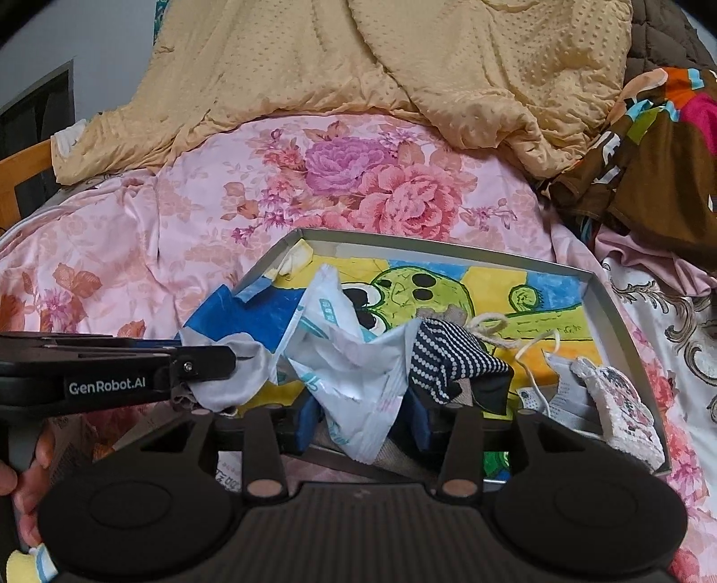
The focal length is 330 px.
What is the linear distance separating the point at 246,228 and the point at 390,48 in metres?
0.47

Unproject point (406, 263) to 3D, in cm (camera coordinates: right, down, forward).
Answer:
(4.8, -5.4, 37.1)

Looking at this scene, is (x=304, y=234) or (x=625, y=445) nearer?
(x=625, y=445)

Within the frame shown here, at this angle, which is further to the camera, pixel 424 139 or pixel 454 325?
pixel 424 139

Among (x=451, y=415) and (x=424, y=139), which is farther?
(x=424, y=139)

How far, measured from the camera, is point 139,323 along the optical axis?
255 millimetres

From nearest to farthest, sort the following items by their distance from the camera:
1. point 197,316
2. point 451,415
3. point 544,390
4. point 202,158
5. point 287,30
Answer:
point 451,415 → point 544,390 → point 197,316 → point 202,158 → point 287,30

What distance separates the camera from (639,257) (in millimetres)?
316

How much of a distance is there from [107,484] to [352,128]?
1.826 feet

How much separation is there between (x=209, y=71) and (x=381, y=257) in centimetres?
63.6

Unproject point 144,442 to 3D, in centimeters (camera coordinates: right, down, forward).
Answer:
(-5.4, 3.2, 6.5)

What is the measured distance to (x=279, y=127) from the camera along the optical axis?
0.48m

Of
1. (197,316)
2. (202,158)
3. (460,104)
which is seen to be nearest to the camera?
(197,316)

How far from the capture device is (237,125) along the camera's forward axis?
50.7 centimetres

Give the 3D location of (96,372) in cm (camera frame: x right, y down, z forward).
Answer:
(-9.8, 2.3, 9.2)

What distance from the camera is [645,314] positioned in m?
0.28

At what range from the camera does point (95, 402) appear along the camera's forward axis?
3.52 inches

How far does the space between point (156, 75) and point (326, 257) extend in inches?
31.57

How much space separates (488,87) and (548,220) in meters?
0.33

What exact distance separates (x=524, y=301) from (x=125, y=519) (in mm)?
353

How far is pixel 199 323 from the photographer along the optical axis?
23.7 centimetres

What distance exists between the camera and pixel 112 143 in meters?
0.43

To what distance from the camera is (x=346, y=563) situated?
0.121 feet
